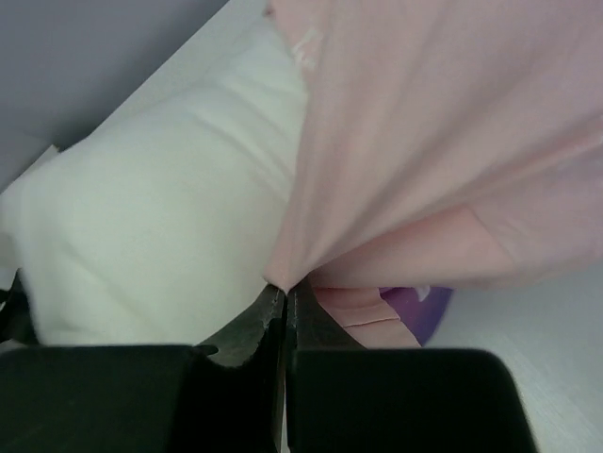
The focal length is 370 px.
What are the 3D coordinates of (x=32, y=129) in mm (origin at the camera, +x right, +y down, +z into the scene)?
(-418, -150, 581)

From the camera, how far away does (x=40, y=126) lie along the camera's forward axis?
584mm

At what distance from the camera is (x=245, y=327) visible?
9.0 centimetres

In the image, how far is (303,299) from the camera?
11.0cm

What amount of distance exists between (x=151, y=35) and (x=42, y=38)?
14.3 centimetres

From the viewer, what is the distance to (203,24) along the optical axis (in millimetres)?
609

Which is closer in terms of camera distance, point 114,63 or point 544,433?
point 544,433

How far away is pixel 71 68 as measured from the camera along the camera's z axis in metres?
0.55

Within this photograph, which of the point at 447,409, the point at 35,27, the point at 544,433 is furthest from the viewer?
the point at 35,27

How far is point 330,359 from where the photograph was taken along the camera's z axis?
0.115 feet

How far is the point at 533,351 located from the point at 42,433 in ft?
1.38

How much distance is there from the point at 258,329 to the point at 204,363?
0.05m

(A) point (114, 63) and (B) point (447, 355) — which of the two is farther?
(A) point (114, 63)

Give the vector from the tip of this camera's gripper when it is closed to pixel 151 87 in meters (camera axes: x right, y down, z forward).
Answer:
(-0.241, -0.246, 0.462)

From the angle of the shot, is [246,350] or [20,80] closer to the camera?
[246,350]

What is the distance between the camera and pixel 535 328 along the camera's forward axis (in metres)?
0.36

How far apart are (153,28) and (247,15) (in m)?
0.14

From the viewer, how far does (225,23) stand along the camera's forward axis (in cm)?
59.8

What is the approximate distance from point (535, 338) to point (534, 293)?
4.3cm

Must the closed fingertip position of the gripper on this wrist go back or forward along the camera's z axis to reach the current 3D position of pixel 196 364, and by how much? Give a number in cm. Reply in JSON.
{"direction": "back", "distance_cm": 11.3}

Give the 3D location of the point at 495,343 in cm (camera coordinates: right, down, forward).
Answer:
(19.0, 11.4, 36.7)

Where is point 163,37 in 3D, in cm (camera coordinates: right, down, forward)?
(-21.8, -29.7, 58.9)

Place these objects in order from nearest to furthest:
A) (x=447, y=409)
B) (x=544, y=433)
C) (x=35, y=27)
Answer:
(x=447, y=409)
(x=544, y=433)
(x=35, y=27)

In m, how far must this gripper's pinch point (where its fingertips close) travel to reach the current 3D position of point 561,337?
0.34

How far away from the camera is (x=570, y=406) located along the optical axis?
1.113ft

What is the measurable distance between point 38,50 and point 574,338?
71.7 centimetres

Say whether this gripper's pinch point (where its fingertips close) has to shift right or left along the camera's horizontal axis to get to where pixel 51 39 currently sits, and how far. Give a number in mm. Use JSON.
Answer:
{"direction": "left", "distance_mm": 332}
